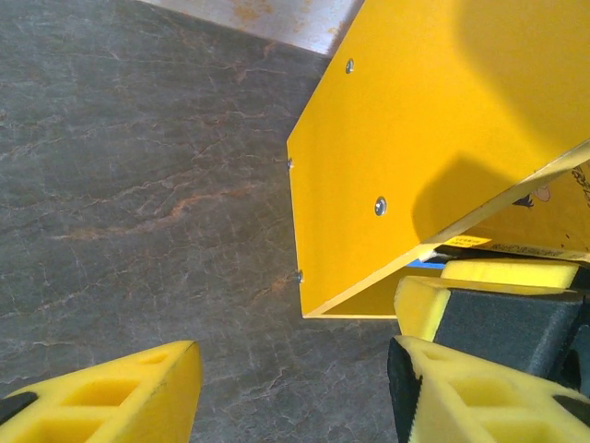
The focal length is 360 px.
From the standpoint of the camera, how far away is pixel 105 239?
29.2cm

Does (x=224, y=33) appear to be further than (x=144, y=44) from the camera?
Yes

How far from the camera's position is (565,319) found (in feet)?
0.350

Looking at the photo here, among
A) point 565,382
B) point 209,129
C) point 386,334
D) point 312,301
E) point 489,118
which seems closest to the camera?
point 565,382

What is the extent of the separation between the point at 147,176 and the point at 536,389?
12.86 inches

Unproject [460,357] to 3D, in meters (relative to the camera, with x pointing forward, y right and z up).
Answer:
(0.077, 0.036, -0.029)

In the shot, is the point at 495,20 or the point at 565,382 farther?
the point at 495,20

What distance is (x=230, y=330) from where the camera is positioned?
0.969 feet

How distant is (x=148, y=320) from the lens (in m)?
0.277

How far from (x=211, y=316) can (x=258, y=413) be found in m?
0.082

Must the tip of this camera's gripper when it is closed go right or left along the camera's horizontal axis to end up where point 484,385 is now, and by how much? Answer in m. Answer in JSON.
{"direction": "right", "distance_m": 0.037}

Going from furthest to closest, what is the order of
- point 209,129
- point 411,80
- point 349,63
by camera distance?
point 209,129
point 349,63
point 411,80

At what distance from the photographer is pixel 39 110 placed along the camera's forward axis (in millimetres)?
321

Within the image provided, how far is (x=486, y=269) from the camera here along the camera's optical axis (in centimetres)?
19.6

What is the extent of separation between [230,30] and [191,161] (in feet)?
0.728

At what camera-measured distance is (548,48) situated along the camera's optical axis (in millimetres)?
137

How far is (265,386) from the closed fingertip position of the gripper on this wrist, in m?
0.216

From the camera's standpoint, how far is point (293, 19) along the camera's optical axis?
18.60 inches

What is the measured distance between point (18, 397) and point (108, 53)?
1.323 ft

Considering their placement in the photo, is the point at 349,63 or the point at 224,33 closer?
the point at 349,63

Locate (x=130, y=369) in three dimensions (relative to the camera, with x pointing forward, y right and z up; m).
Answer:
(0.075, -0.033, -0.030)

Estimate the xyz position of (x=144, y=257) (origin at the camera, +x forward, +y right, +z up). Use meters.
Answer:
(0.297, -0.120, -0.029)

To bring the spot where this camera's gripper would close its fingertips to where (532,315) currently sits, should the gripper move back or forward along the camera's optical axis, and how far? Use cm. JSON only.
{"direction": "forward", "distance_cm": 1.8}

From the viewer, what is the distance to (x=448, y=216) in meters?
0.177

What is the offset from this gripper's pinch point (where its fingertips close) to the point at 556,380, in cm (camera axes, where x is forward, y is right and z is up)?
(1.8, 8.2, -1.5)

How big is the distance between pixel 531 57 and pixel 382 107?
10.2 centimetres

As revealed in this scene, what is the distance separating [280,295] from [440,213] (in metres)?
0.181
